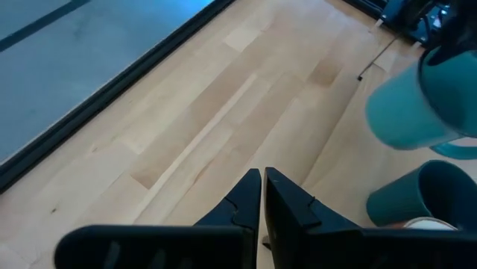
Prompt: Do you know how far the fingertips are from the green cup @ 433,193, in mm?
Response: 306 mm

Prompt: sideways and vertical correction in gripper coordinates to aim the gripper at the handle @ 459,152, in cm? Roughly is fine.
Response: right: 26 cm; down: 6 cm

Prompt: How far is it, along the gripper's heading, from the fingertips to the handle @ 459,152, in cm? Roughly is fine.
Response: 18 cm

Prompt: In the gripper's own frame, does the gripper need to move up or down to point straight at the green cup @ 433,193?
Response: down

